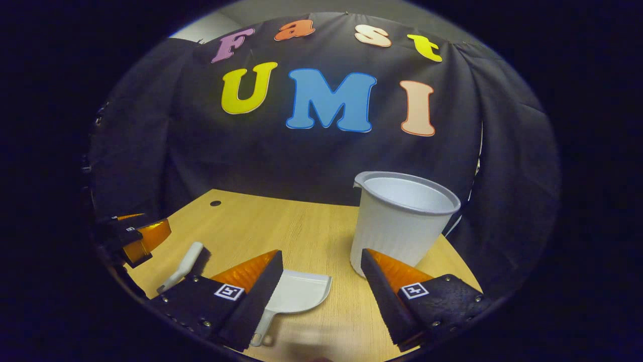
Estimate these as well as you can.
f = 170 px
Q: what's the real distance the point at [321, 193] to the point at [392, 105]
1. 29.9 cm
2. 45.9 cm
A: 2. 45.9 cm
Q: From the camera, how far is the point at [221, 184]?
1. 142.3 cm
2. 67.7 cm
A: 2. 67.7 cm
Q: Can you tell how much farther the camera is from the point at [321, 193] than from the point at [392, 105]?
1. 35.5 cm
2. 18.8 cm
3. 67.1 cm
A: 2. 18.8 cm
